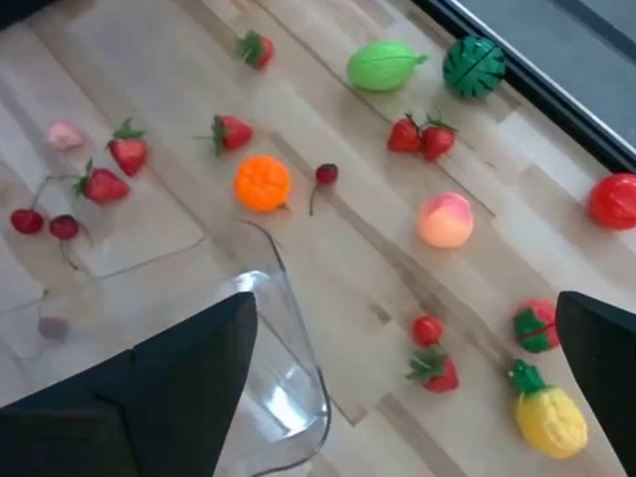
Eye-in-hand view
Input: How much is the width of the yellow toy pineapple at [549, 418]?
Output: 4.4 cm.
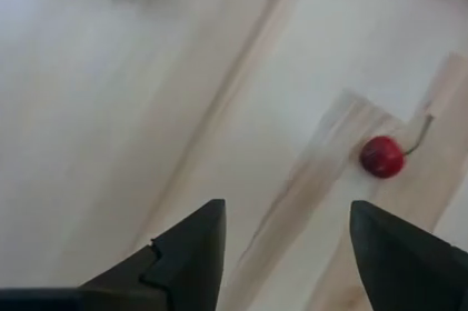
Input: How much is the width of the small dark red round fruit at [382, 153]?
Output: 2.2 cm.
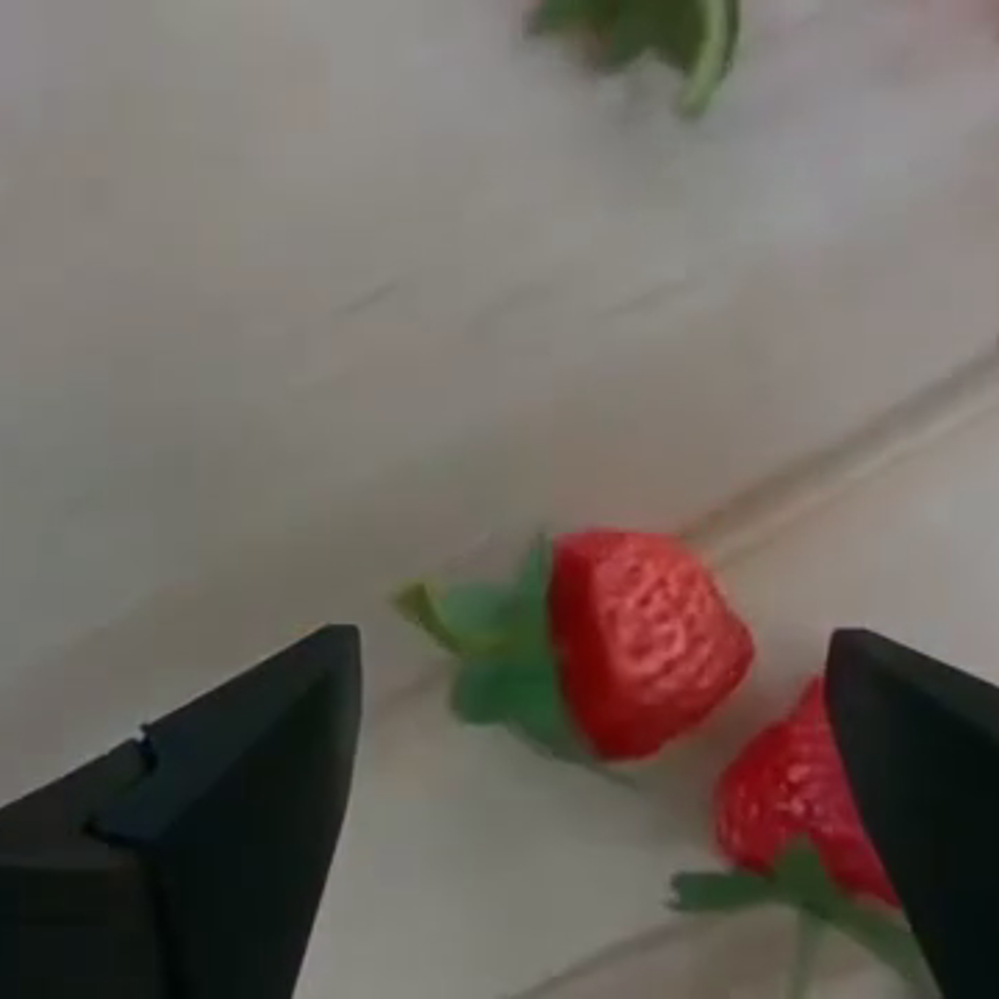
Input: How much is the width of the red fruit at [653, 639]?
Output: 2.3 cm.
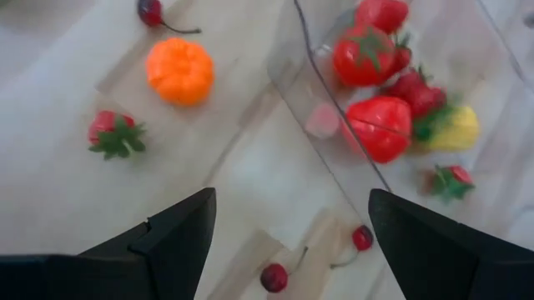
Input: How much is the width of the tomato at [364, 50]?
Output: 5.2 cm.
